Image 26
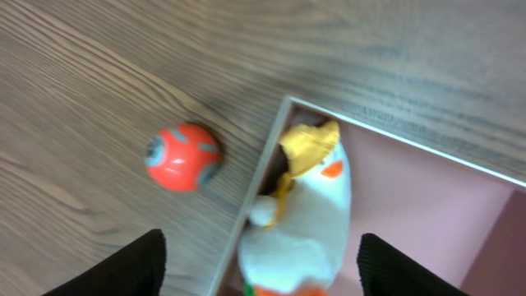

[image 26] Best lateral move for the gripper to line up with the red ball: left.
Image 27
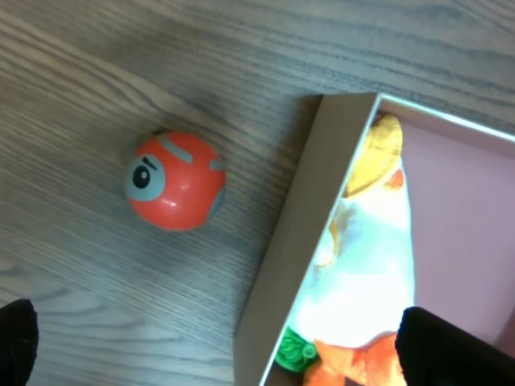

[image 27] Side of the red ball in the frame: left.
